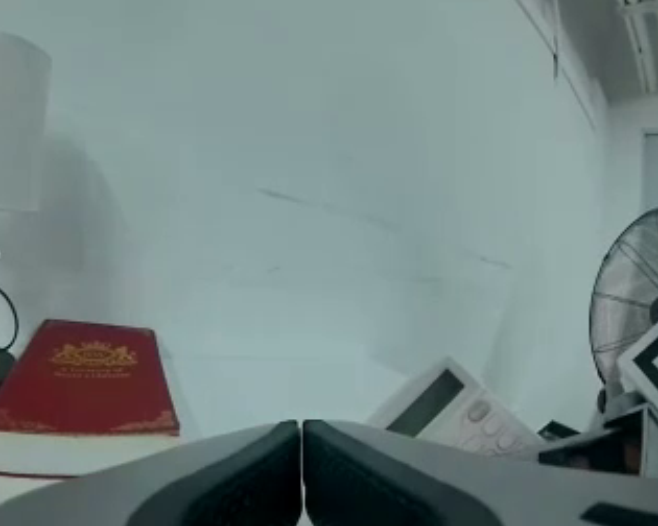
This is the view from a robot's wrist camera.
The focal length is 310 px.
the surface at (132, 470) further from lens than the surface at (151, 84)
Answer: no
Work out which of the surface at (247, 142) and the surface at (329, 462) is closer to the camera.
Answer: the surface at (329, 462)
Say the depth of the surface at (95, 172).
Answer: 36 cm
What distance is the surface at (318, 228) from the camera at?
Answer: 59 cm
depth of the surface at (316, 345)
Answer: 62 cm
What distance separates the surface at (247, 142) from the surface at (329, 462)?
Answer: 50 cm
